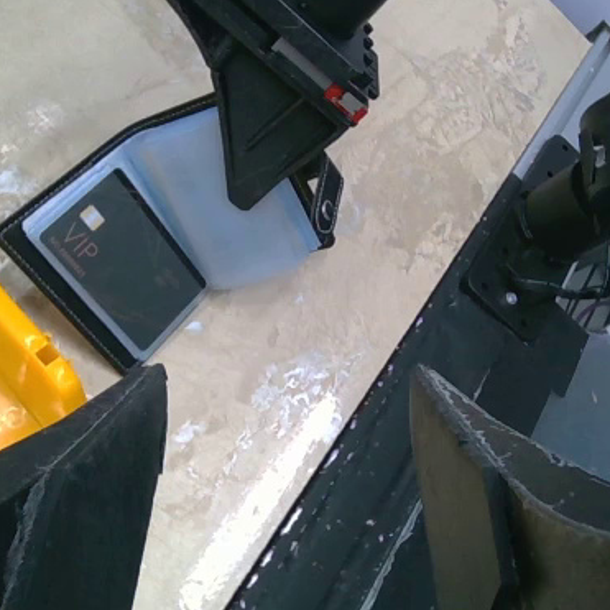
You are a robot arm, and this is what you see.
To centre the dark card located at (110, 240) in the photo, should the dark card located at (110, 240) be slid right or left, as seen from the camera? right
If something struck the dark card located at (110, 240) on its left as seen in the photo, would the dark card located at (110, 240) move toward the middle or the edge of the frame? the middle
